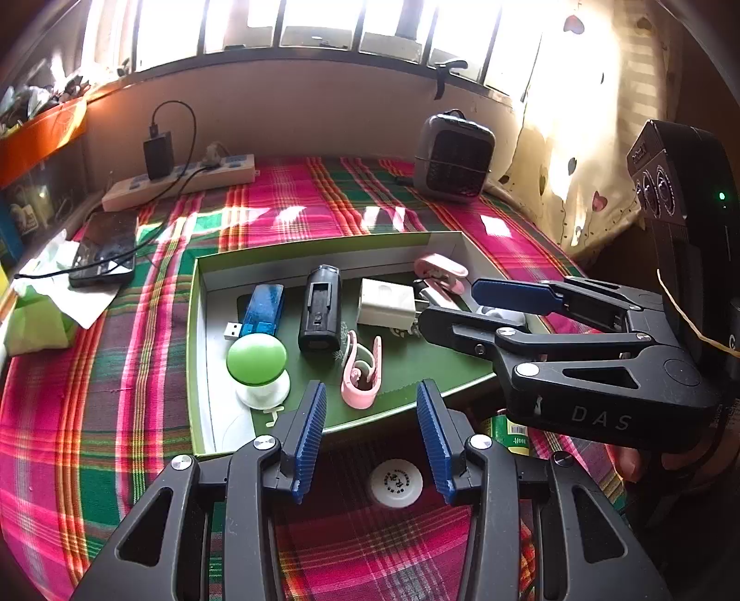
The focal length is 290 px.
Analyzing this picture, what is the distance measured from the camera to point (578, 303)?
13.2cm

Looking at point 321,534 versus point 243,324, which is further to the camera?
point 243,324

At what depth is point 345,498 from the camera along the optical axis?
12.9 cm

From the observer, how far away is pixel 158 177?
0.307 metres

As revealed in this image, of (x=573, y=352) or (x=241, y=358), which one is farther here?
(x=241, y=358)

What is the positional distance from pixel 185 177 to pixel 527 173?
68.8 centimetres

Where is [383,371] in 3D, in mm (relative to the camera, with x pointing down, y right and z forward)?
(38, 9, 187)

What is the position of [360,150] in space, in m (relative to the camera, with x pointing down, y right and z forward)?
(-0.325, -0.016, 0.500)

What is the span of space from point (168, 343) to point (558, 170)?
71.5cm

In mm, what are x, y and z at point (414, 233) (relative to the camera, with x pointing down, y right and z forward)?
(-73, 41, 248)

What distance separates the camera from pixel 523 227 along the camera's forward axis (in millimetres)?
423

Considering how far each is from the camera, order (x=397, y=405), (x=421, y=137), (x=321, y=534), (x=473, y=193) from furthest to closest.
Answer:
(x=473, y=193)
(x=421, y=137)
(x=397, y=405)
(x=321, y=534)

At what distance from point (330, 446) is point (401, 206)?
32.5cm

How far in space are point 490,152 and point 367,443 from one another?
1.385ft

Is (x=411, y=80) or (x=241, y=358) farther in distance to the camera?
(x=411, y=80)

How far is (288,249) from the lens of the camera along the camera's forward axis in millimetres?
212

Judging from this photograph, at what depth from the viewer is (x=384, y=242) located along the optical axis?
0.242m

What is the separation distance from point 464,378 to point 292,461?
0.151 m

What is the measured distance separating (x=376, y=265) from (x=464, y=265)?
91mm

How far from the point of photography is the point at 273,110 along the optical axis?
391 mm

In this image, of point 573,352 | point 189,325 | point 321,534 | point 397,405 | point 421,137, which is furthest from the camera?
point 421,137

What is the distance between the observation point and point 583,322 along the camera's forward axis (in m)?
0.131

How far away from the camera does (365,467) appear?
5.63 inches
